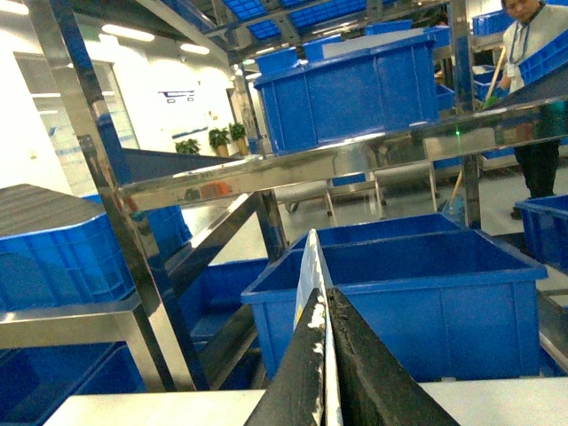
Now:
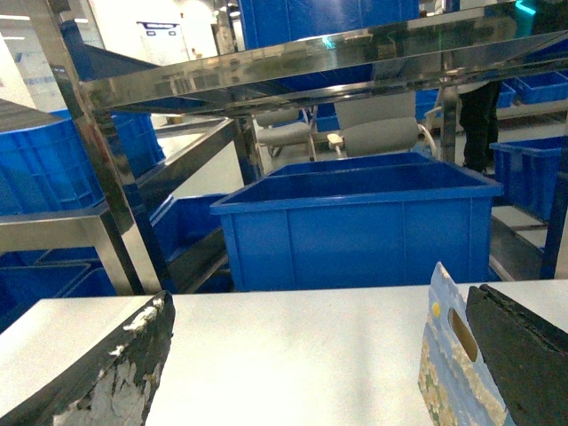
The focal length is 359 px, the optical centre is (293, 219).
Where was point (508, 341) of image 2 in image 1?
on the gripper
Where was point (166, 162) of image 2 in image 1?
[193, 243]
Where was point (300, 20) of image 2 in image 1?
[322, 107]
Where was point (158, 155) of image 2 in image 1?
[185, 235]
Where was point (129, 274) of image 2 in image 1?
[160, 369]
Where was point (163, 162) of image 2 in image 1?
[190, 243]
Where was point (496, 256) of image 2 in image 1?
[544, 331]
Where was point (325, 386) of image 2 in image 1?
out of view
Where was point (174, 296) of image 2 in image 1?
[208, 396]
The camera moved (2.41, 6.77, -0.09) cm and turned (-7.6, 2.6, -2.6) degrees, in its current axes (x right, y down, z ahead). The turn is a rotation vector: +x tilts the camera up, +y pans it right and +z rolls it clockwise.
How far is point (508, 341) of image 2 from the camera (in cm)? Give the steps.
Same point in image 1: it moves with the camera, so can't triangulate
Depth ~ 8.6 cm
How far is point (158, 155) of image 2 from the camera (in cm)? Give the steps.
Same point in image 1: (185, 235)
Lens distortion: small
Without the rotation = (185, 235) rotated by (7.6, -2.6, 2.6) degrees = (167, 182)
Disparity in y = 182 - 155 = 27 px
Pixels from centre = 182 - 219 = -37 px
Depth = (focal length * move down - pixels from centre * move ahead) / disparity = (359 * 6.77 - (-37) * (-0.09)) / 27 = (2430.43 - 3.33) / 27 = 2427.1 / 27 = 89.9 cm
